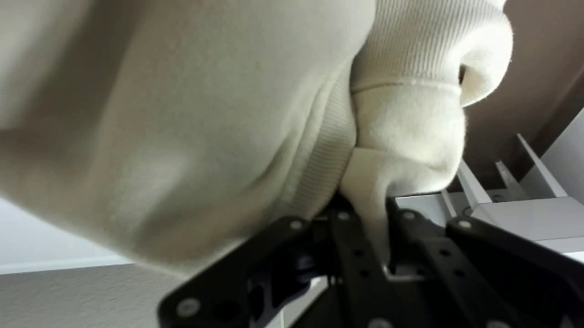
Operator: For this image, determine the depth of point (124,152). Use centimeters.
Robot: 12.7
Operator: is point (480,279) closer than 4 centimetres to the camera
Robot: No.
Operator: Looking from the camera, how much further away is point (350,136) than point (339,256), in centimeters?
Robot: 4.5
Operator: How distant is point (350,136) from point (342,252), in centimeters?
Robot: 5.9
